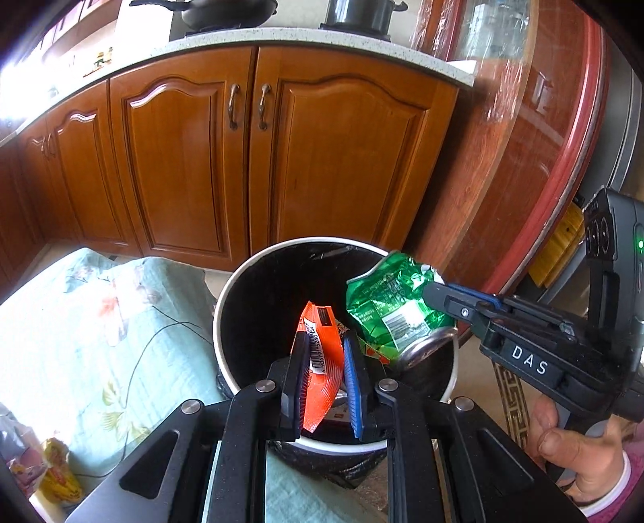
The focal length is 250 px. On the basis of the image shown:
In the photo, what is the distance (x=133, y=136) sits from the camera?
437mm

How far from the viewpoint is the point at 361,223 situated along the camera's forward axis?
0.66 m

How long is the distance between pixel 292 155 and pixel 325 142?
0.270ft

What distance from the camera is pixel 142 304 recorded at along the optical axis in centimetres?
18.2

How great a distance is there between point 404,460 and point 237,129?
60.4 cm

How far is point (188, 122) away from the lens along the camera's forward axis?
1.444 ft

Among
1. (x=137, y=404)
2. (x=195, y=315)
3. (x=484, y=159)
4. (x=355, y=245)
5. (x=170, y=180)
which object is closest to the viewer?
(x=137, y=404)

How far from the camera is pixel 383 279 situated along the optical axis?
0.17 m

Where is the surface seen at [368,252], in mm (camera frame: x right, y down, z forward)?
(43, -25, 252)

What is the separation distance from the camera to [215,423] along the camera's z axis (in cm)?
6.3

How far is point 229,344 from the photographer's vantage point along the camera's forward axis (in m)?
0.16

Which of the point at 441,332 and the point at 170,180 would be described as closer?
the point at 441,332

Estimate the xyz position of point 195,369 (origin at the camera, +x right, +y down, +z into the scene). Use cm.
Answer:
(-9.7, 6.9, 15.8)

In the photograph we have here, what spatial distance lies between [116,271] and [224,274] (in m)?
0.61

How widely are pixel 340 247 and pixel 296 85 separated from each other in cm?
40.8

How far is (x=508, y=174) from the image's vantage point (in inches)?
15.40

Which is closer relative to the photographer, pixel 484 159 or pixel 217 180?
pixel 484 159
